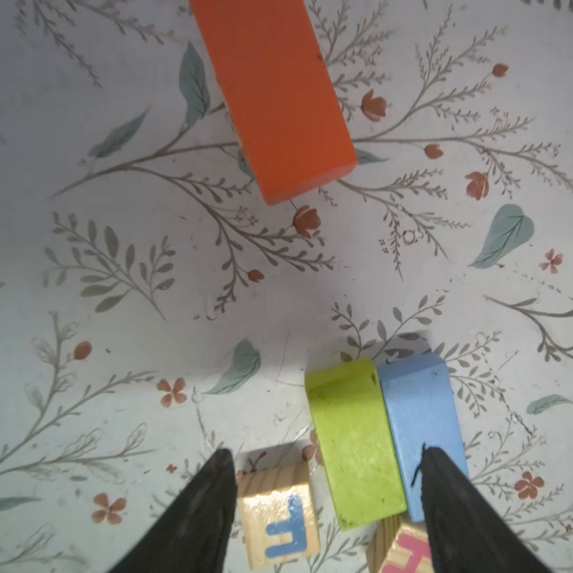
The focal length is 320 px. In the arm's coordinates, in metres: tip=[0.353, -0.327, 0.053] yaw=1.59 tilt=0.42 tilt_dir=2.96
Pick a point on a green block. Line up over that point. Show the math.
Green block: pixel (344, 388)
Spot straight below the gripper: (321, 411)
Gap right in the picture ≈ 0.009 m
Gap up in the picture ≈ 0.009 m
Picture right, in the arm's axes = (cos(yaw), sin(yaw)) = (cos(1.59), sin(1.59)) = (-0.019, 1.000)
Picture up, in the arm's axes = (-sin(yaw), cos(yaw)) = (-1.000, -0.019)
Move = gap right × picture right + gap up × picture up = 0.009 × (-0.019, 1.000) + 0.009 × (-1.000, -0.019) = (-0.009, 0.009) m
Target = tip + move = (0.353, -0.327) + (-0.009, 0.009) = (0.344, -0.318) m
Distance to move = √((-0.009)² + 0.009²) = 0.013 m
Lined up already (within 0.02 m)? 0.013 < 0.02, so yes
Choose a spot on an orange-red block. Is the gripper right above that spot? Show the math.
Orange-red block: pixel (258, 34)
Spot straight below the gripper: (321, 411)
Gap right in the picture ≈ -0.020 m
Gap up in the picture ≈ 0.114 m
Picture right, in the arm's axes = (cos(yaw), sin(yaw)) = (cos(1.59), sin(1.59)) = (-0.019, 1.000)
Picture up, in the arm's axes = (-sin(yaw), cos(yaw)) = (-1.000, -0.019)
Move = gap right × picture right + gap up × picture up = -0.020 × (-0.019, 1.000) + 0.114 × (-1.000, -0.019) = (-0.114, -0.022) m
Target = tip + move = (0.353, -0.327) + (-0.114, -0.022) = (0.239, -0.349) m
Distance to move = √((-0.114)² + (-0.022)²) = 0.116 m
Lined up (within 0.02 m)? 0.116 ≥ 0.02, so no
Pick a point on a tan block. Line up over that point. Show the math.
Tan block: pixel (274, 492)
Spot straight below the gripper: (321, 411)
Gap right in the picture ≈ -0.020 m
Gap up in the picture ≈ -0.031 m
Picture right, in the arm's axes = (cos(yaw), sin(yaw)) = (cos(1.59), sin(1.59)) = (-0.019, 1.000)
Picture up, in the arm's axes = (-sin(yaw), cos(yaw)) = (-1.000, -0.019)
Move = gap right × picture right + gap up × picture up = -0.020 × (-0.019, 1.000) + (-0.031) × (-1.000, -0.019) = (0.031, -0.019) m
Target = tip + move = (0.353, -0.327) + (0.031, -0.019) = (0.384, -0.346) m
Distance to move = √(0.031² + (-0.019)²) = 0.036 m
Lined up already (within 0.02 m)? 0.036 ≥ 0.02, so no
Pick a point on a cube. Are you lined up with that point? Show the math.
Cube: pixel (417, 390)
Spot straight below the gripper: (321, 411)
Gap right in the picture ≈ 0.040 m
Gap up in the picture ≈ 0.007 m
Picture right, in the arm's axes = (cos(yaw), sin(yaw)) = (cos(1.59), sin(1.59)) = (-0.019, 1.000)
Picture up, in the arm's axes = (-sin(yaw), cos(yaw)) = (-1.000, -0.019)
Move = gap right × picture right + gap up × picture up = 0.040 × (-0.019, 1.000) + 0.007 × (-1.000, -0.019) = (-0.008, 0.040) m
Target = tip + move = (0.353, -0.327) + (-0.008, 0.040) = (0.345, -0.287) m
Distance to move = √((-0.008)² + 0.040²) = 0.041 m
Lined up (within 0.02 m)? 0.041 ≥ 0.02, so no
